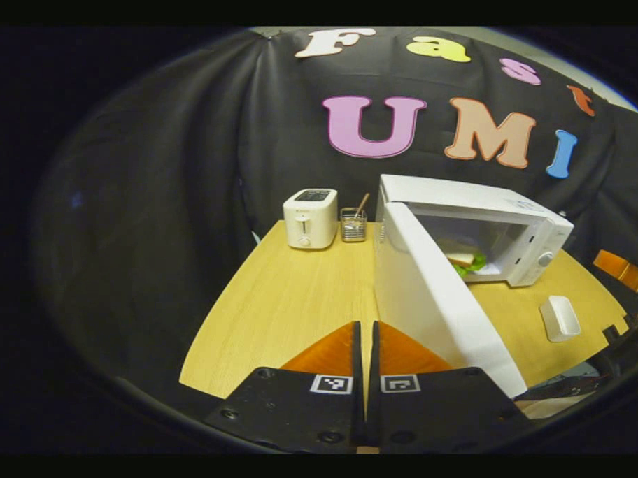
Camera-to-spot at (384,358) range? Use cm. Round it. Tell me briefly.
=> The depth is 9 centimetres.
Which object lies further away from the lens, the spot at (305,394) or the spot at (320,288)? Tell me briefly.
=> The spot at (320,288), it's more distant.
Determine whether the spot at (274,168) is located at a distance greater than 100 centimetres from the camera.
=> No.
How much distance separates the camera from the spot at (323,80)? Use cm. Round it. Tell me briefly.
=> Around 56 centimetres.
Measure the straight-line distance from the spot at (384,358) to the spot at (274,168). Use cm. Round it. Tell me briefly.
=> 75 centimetres or so.
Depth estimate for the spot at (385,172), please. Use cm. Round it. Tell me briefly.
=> It's 68 centimetres away.
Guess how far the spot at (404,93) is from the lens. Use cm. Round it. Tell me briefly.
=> I'd estimate 51 centimetres.
